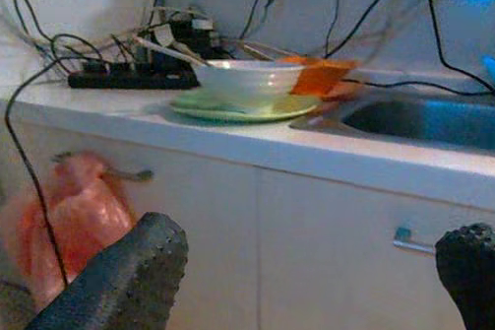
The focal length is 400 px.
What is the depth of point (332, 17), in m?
0.855
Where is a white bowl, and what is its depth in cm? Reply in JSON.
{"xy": [246, 84], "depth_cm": 51.9}
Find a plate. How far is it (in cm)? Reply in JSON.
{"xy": [196, 102], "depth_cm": 58.1}
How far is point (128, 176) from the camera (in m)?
0.588
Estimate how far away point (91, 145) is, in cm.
61.1
